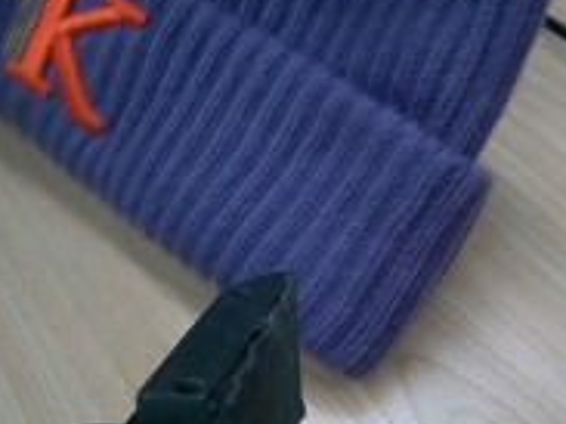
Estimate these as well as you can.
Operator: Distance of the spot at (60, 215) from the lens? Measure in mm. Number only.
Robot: 219
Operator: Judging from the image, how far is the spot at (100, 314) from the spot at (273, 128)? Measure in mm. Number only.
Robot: 71
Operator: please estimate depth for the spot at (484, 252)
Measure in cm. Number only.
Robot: 18.2
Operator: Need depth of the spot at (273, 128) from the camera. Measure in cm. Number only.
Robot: 16.8
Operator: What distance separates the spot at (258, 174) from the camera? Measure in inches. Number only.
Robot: 6.7
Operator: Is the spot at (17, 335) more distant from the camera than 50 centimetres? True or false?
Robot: False.
